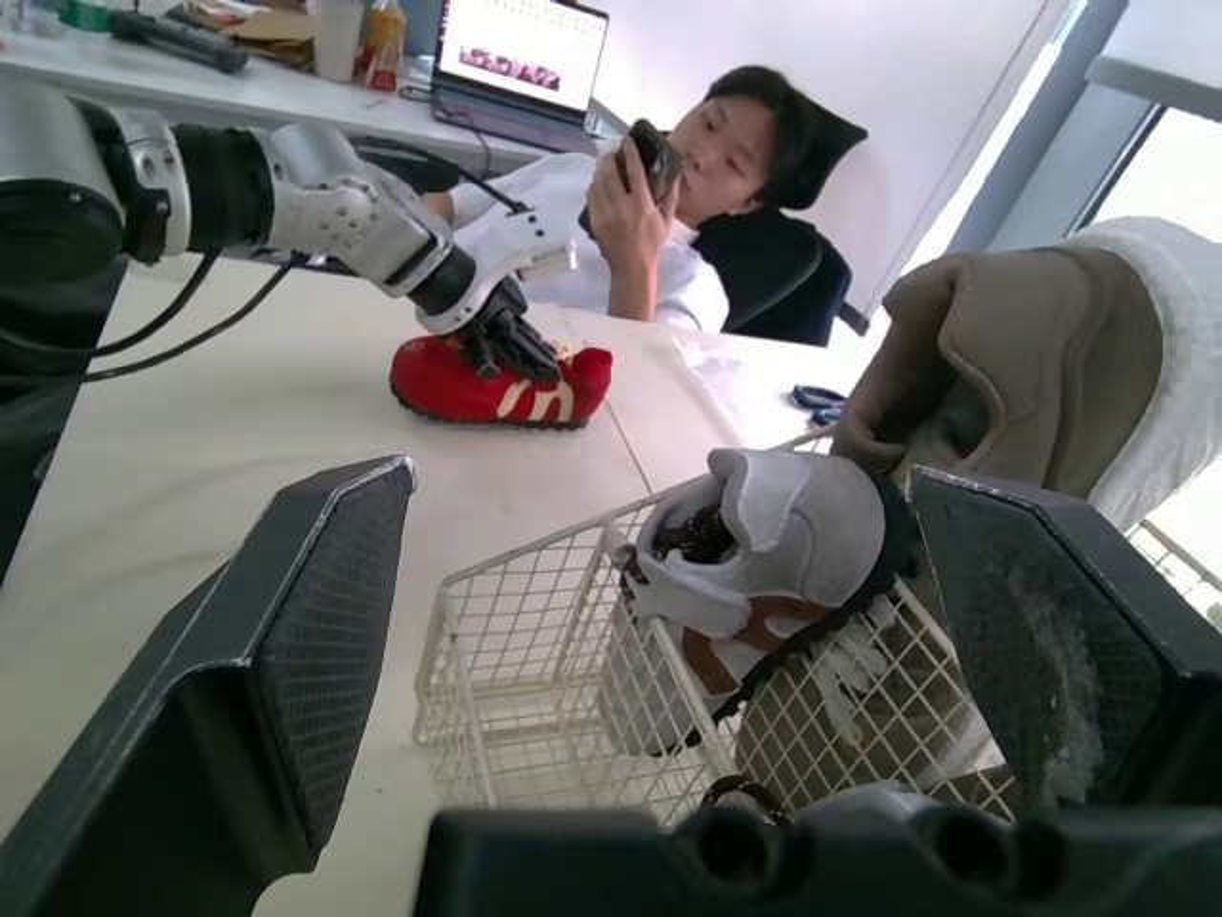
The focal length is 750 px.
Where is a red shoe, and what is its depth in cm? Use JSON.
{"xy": [434, 383], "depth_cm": 54.4}
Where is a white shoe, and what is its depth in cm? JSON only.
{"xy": [760, 554], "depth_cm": 23.7}
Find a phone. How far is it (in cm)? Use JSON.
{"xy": [659, 157], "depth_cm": 82.4}
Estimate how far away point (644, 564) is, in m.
0.260
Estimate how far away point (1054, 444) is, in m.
0.230
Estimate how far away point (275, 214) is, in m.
0.383
